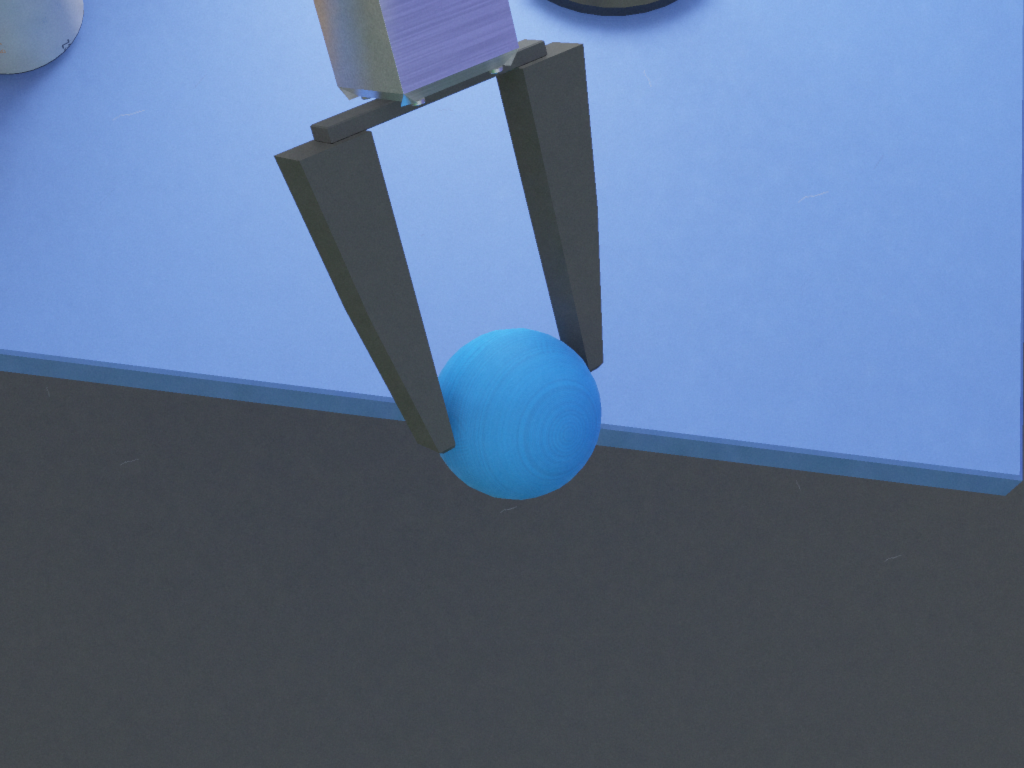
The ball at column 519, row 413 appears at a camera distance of 21.7 inches.
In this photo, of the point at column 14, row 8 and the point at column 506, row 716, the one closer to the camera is the point at column 14, row 8.
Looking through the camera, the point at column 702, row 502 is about 55.6 inches away.
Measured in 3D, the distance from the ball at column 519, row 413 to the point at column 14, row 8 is 14.7 inches.
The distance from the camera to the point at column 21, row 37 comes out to 30.2 inches.
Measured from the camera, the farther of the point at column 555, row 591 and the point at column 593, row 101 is the point at column 555, row 591.
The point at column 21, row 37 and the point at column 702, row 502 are 32.5 inches apart.
